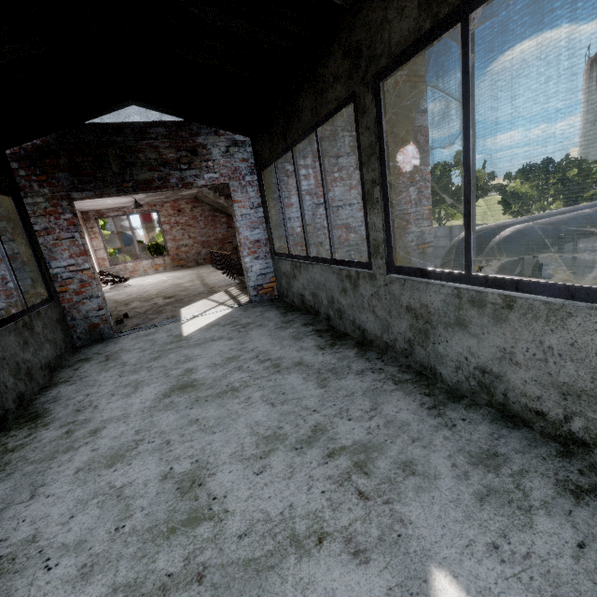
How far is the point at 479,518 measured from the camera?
1.32 m

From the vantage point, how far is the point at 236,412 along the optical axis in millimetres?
2373

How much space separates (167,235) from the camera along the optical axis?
14242 millimetres

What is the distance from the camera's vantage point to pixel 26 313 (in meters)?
3.58

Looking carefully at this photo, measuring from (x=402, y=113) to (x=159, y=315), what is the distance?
6531 mm

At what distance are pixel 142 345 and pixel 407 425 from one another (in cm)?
382

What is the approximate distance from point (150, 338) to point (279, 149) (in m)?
3.40

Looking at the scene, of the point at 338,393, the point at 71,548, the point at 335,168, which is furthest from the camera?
the point at 335,168

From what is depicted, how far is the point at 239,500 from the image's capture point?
1598 mm

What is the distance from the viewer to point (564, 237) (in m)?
5.22

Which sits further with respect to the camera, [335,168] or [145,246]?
[145,246]

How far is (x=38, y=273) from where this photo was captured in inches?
165

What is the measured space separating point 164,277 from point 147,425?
35.8 ft

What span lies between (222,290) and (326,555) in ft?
21.8

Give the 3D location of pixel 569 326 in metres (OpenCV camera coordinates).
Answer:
(1.32, 0.13, 1.45)

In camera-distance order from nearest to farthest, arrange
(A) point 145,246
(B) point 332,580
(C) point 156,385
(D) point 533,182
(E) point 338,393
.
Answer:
(B) point 332,580, (E) point 338,393, (C) point 156,385, (D) point 533,182, (A) point 145,246

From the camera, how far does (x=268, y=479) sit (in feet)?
5.57

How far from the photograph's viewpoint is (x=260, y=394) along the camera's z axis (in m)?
2.58

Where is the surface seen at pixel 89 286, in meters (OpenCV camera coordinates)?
(-3.28, -0.18, 4.68)

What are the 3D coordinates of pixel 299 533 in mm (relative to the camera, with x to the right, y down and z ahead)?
(6, 1085, 1381)

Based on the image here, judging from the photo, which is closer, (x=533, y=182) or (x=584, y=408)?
(x=584, y=408)

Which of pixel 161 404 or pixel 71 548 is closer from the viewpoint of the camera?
pixel 71 548

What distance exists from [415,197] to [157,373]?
20.7 ft
